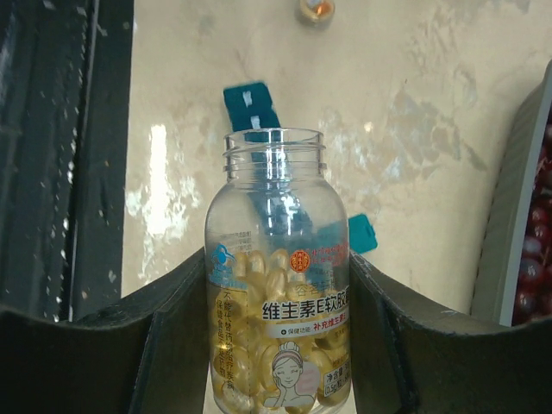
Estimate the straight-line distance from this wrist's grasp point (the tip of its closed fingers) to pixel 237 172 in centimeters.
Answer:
5.1

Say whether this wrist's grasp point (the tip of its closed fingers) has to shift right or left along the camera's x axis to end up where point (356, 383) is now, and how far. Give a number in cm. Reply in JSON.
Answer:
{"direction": "right", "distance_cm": 2.5}

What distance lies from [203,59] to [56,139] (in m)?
0.15

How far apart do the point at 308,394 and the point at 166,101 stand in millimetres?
287

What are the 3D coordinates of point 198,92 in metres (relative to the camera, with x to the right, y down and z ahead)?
(-0.079, -0.112, 0.318)

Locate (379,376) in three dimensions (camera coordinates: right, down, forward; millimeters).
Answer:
(24, 42, 86)

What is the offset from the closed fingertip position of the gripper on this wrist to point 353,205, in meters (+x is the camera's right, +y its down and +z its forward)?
(0.064, -0.024, 0.153)

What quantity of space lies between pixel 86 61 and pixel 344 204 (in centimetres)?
27.3

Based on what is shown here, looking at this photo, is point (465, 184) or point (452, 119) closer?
point (465, 184)

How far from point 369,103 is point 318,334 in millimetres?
289

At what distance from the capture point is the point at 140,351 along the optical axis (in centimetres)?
6.2

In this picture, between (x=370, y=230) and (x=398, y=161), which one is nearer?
(x=370, y=230)

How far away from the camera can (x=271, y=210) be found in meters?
0.10

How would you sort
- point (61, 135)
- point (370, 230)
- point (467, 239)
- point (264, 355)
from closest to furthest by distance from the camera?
point (264, 355) → point (370, 230) → point (61, 135) → point (467, 239)

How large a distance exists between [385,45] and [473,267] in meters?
0.25

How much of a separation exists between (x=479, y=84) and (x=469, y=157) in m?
0.09

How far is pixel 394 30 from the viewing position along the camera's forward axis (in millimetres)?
373

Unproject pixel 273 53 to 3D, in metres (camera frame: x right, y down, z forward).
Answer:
(-0.009, -0.160, 0.342)

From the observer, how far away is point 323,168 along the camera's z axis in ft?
0.39

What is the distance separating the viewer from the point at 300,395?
0.10 m

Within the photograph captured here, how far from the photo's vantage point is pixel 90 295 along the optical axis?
0.834ft

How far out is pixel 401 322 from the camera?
2.79 inches

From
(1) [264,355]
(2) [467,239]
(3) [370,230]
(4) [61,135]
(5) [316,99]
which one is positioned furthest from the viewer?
(5) [316,99]

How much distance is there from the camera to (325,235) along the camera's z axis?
0.10 m

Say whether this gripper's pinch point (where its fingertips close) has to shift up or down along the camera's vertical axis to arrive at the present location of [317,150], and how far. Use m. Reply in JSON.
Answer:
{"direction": "up", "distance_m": 0.038}

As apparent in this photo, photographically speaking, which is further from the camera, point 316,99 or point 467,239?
point 316,99

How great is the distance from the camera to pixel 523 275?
0.25m
